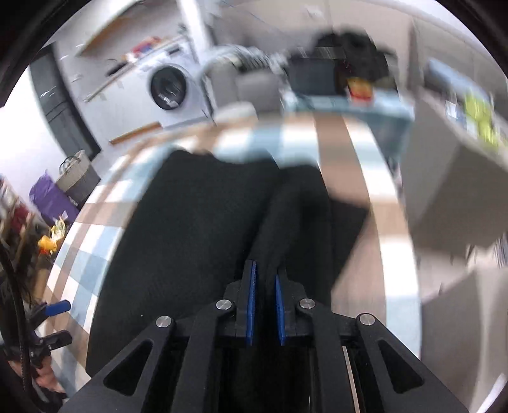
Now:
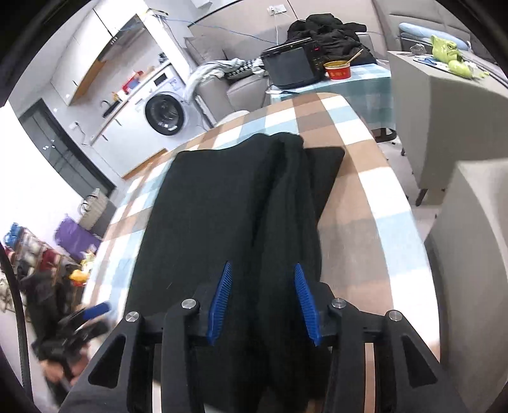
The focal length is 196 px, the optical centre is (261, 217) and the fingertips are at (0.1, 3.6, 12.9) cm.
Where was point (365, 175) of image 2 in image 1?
[386, 246]
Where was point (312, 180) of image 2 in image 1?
[333, 239]
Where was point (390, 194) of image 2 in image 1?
[406, 275]
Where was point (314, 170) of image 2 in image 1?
[335, 227]
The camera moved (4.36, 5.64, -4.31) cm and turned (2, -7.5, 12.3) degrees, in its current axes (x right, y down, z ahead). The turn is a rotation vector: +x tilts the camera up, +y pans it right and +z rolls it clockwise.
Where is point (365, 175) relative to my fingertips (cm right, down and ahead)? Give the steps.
Same point in image 1: (386, 246)
Lens distortion: too large to triangulate
Depth by eye ~ 21.6 cm
Right of the camera ~ 12.9 cm
Down from the camera ~ -5.3 cm
Offset = (right, down, depth) - fingertips = (12.9, -5.3, 21.6) - (0.1, 3.6, 12.9) = (12.8, -8.9, 8.7) cm
Between the fingers? no
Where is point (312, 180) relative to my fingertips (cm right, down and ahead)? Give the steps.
Same point in image 1: (333, 239)
Lens distortion: small
Corrected for the turn = (333, 239) rotated by (-2, 7.5, -12.3) degrees = (368, 228)
Shift in x = 368 - 312 = 56 px
Pixels from centre = 368 - 261 = 107 px
Depth = (focal length * move right - pixels from centre * move ahead) / shift = (196 * 4.36 - 107 * (-4.31)) / 56 = (854.56 - (-461.17)) / 56 = 1315.73 / 56 = 23.5 cm
Right of the camera ~ 6.3 cm
Down from the camera ~ -4.6 cm
Offset = (right, down, depth) - fingertips = (6.3, -4.6, 23.5) - (0.1, 3.6, 12.9) = (6.2, -8.2, 10.6) cm
Between the fingers? no
